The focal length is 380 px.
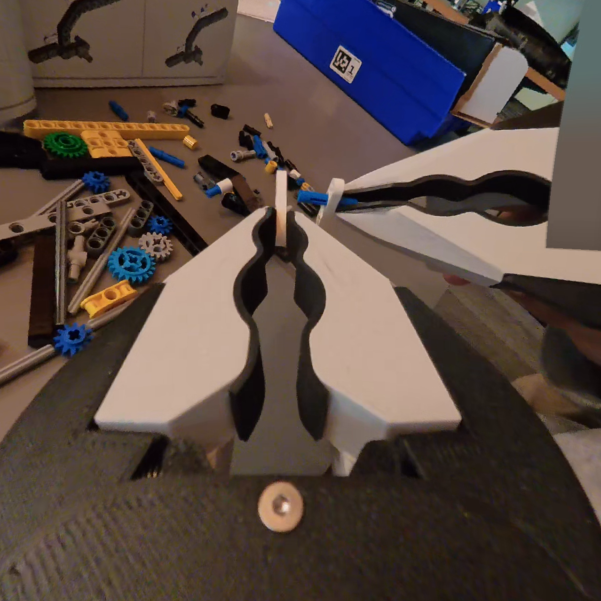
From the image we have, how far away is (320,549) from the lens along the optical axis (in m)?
0.051

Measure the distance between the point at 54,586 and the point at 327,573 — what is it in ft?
0.103

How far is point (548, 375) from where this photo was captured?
241 millimetres

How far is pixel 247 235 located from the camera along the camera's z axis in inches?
4.43

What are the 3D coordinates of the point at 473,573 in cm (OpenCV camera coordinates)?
(2.0, 3.1, 5.0)

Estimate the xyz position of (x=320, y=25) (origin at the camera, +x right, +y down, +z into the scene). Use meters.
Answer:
(0.026, -0.361, 0.452)

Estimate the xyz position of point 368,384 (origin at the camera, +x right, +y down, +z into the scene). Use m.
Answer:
(0.013, 0.015, 0.074)

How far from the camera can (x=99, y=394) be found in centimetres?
7.0

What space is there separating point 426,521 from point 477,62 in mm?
522

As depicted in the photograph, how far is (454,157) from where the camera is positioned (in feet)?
0.465

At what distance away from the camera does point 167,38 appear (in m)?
0.263

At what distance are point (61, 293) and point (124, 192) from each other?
7.7 cm

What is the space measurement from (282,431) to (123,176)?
0.170 metres

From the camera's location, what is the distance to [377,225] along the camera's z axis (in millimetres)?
145

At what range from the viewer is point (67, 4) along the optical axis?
0.202 meters

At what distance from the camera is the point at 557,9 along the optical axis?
4610 millimetres
